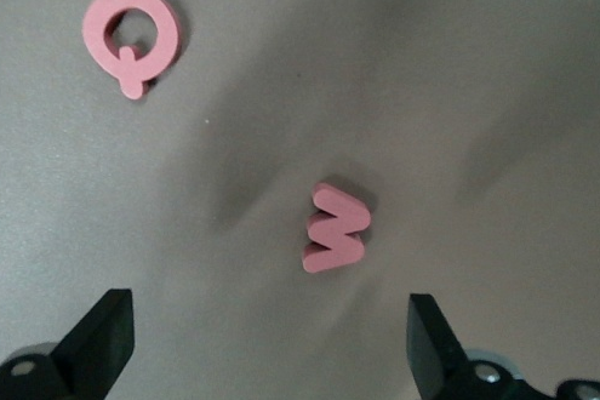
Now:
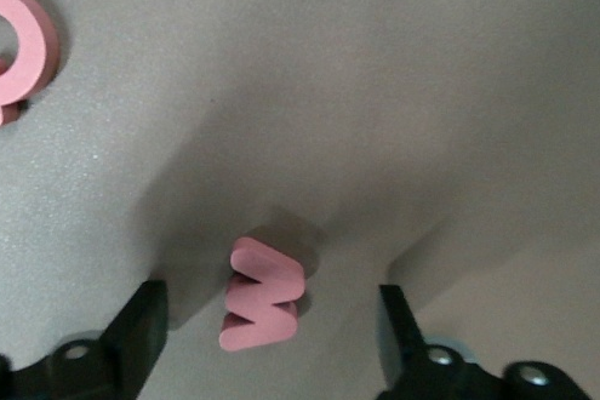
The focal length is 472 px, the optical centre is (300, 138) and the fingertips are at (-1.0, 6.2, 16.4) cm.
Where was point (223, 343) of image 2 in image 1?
[306, 267]
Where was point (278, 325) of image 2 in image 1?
[349, 250]
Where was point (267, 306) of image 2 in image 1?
[341, 235]
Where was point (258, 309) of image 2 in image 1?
[334, 238]
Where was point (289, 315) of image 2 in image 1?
[358, 242]
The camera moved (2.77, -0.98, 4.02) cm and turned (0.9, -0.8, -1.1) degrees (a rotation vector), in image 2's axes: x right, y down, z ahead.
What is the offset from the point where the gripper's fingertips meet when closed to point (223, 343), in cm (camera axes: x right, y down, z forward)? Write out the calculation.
Same point in image 1: (306, 267)
Lens distortion: small
Without the rotation = (306, 267) rotated by (-0.9, 0.8, 1.1) degrees = (310, 275)
Shift in x = 310 - 223 = 87 px
Pixels from centre = 310 - 300 = 10 px
Depth = (focal length × move right - pixels from centre × move ahead) / shift = (472 × 2.77 - 10 × 4.02) / 87 = (1307.44 - 40.2) / 87 = 1267.24 / 87 = 14.6 cm
Right of the camera = (x - centre x) × depth / focal length = (223 - 300) × 14.6 / 472 = -2.4 cm
Down from the camera = (y - centre y) × depth / focal length = (343 - 138) × 14.6 / 472 = 6.3 cm
From the fingertips = (right, down, depth) - fingertips = (-2.4, 6.3, 14.6) - (-1.0, 6.2, 16.4) = (-1.4, 0.1, -1.8) cm
If I closed now, would that point be between the fingertips? yes
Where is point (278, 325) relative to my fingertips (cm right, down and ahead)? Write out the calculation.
Same point in image 1: (349, 250)
Lens distortion: small
Without the rotation = (349, 250) rotated by (-0.9, 0.8, 1.1) degrees = (354, 259)
Shift in x = 354 - 278 = 76 px
Pixels from centre = 354 - 300 = 54 px
Depth = (focal length × move right - pixels from centre × move ahead) / shift = (472 × 2.77 - 54 × 4.02) / 76 = (1307.44 - 217.08) / 76 = 1090.36 / 76 = 14.3 cm
Right of the camera = (x - centre x) × depth / focal length = (278 - 300) × 14.3 / 472 = -0.7 cm
Down from the camera = (y - centre y) × depth / focal length = (325 - 138) × 14.3 / 472 = 5.7 cm
From the fingertips = (right, down, depth) - fingertips = (-0.7, 5.7, 14.3) - (-1.0, 6.2, 16.4) = (0.3, -0.5, -2.1) cm
If I closed now, would that point be between the fingertips? yes
